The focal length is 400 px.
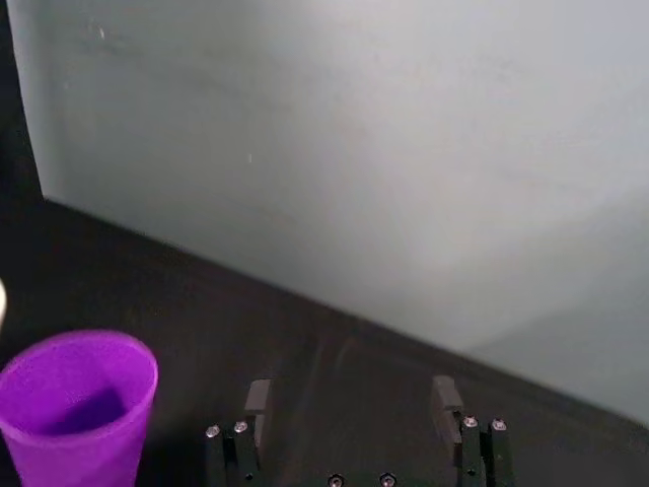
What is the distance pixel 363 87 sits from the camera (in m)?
0.624

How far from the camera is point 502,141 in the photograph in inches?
23.46

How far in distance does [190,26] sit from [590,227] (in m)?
0.722

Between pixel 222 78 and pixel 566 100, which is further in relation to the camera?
pixel 222 78

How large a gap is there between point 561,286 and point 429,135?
33.0cm

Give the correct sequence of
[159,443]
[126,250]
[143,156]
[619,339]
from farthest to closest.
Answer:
[143,156]
[619,339]
[126,250]
[159,443]

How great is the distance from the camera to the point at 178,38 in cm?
68.1

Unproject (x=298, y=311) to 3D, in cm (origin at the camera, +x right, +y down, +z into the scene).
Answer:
(-2.5, 6.8, 40.3)

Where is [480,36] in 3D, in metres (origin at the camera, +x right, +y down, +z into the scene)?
(0.219, -0.292, 0.555)

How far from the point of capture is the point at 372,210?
0.695m

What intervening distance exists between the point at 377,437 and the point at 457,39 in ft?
1.752

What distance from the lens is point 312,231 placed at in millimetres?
744

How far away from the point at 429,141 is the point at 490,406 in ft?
1.352

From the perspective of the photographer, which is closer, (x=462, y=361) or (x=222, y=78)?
(x=462, y=361)

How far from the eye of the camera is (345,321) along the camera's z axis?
0.408m

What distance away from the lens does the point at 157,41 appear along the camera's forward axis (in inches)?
27.29

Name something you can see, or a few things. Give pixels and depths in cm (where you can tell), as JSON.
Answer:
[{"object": "black table", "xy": [203, 315], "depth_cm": 36.8}, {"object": "purple cup", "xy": [73, 411]}, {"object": "pale wall", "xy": [354, 152], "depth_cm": 66.6}]

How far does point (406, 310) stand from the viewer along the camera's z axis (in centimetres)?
75.1
